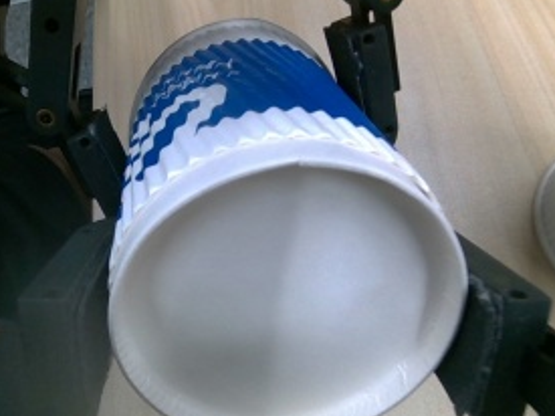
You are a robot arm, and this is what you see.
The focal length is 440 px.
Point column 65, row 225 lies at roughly 9.8 in from the camera.
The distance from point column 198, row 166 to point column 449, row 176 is 6.1 in.
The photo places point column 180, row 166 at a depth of 2.5 in.
